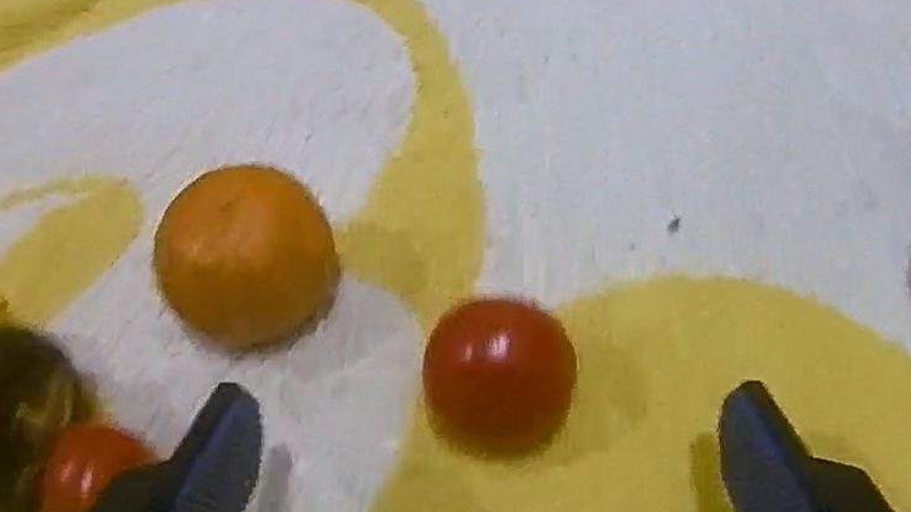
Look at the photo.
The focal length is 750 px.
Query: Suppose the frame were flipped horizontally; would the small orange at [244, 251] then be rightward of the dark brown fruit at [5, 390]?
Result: No
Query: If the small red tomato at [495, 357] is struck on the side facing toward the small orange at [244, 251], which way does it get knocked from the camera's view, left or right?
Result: Right
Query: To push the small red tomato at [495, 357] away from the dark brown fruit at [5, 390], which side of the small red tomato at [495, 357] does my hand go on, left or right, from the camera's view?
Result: Left
